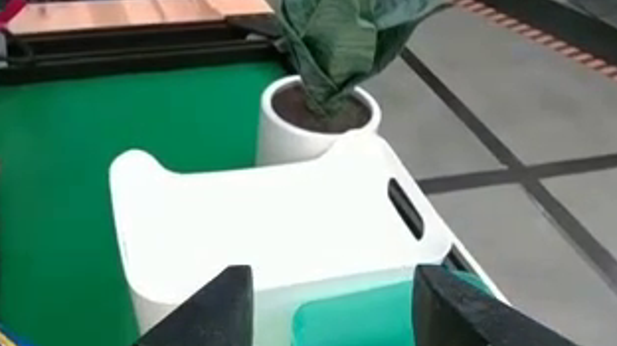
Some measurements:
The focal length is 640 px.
I need to know if pixel (584, 190) is closer than 1m to the camera. True or false? False
Guess how far pixel (481, 163) is from the lens. (Unit: meters) 2.24m
How far does pixel (481, 163) sit from pixel (127, 196) (meters)? 1.97m
Pixel (127, 196) is how far from the camera (meters)? 0.40m
How much distance separates the camera from pixel (76, 311) (meters)? 0.41m
depth from camera for pixel (515, 261)
(Unit: meters) 1.85m
